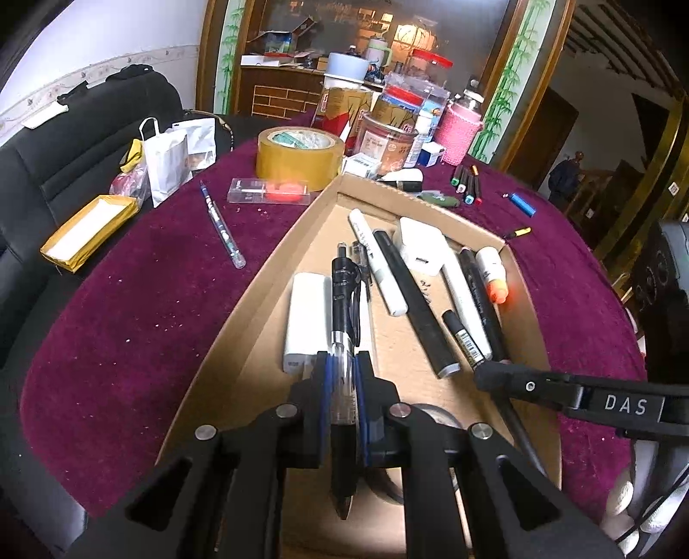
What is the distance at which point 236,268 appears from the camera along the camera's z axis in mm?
194

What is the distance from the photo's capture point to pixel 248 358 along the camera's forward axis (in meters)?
0.144

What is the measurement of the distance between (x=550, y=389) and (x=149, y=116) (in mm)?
1375

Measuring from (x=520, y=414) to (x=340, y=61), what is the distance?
512mm

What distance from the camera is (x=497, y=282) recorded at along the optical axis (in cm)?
22.6

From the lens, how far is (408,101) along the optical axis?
0.902ft

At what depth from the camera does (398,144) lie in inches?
12.42

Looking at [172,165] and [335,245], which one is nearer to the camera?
[335,245]

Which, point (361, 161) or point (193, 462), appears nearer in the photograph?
point (193, 462)

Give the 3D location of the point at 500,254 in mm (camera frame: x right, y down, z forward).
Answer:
(178, -38, 260)

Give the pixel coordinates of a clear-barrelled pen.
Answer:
[345,300]

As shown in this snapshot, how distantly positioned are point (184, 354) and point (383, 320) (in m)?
0.135

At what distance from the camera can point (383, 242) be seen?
0.745ft

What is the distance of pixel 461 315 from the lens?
20.0 cm

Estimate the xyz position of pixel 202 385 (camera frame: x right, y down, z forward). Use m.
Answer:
(-0.062, 0.043, 0.099)

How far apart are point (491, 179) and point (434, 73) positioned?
32.2cm

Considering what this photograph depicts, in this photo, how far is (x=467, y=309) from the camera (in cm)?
20.0

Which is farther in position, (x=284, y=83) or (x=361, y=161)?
(x=284, y=83)
